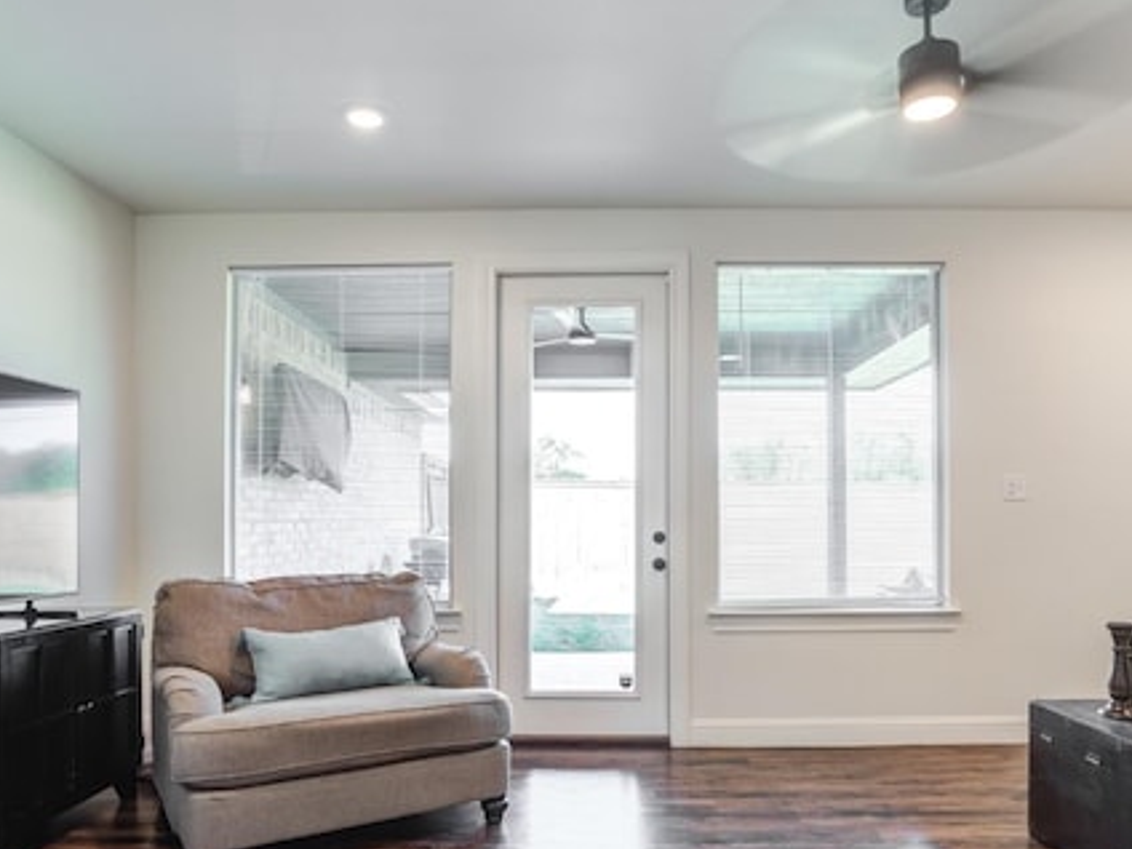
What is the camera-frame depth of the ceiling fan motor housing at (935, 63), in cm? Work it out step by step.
Opposite edges: (898, 68), (964, 68)
Physical span parallel to the image plane ≈ 18.0 cm
Span in the image = 964 − 898 = 66 px
Focal length ≈ 780 px
Depth = focal length × physical span / span in the image = 780 × 18.0 / 66 = 212.7 cm
